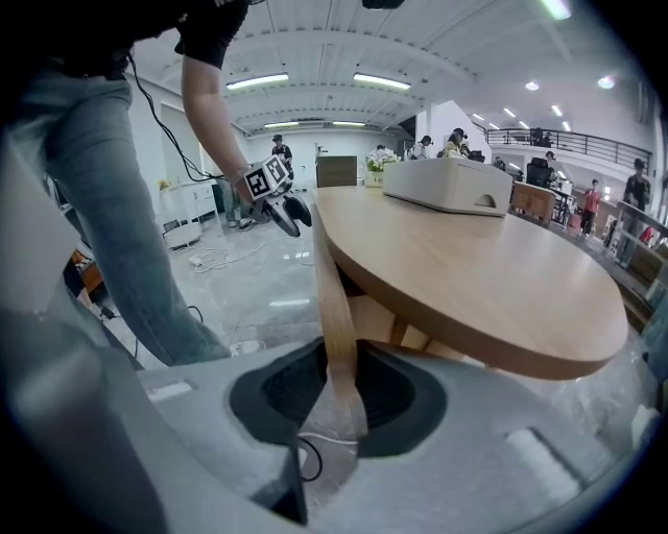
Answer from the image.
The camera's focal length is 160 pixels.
Operator: What distance separates the white box near column 445, row 185 from the camera (inches)?
Robot: 8.1 inches
Operator: What distance separates the spot at column 439, row 145 from the camera (inches)?
Robot: 138.6 inches
Operator: What distance separates the spot at column 336, row 235 from the camera (inches)?
Robot: 5.3 inches
Operator: What distance separates the spot at column 222, row 147 from the camera (inches)?
Robot: 10.5 inches
Operator: What distance separates the spot at column 380, row 285 from the camera (inches)?
Robot: 3.3 inches
